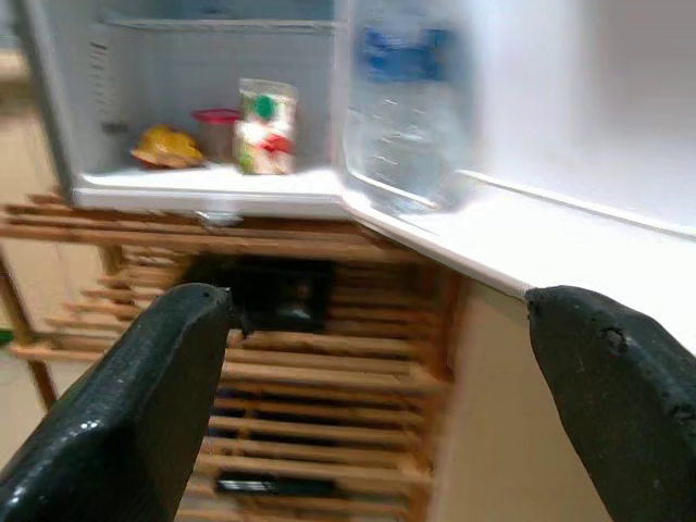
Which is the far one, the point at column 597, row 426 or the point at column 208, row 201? That would be the point at column 208, row 201.
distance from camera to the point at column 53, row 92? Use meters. Close to 0.500 meters.
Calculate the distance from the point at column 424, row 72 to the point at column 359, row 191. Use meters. Just about 0.105 meters.
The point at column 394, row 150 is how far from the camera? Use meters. The camera is 0.337 meters from the point at column 394, row 150.
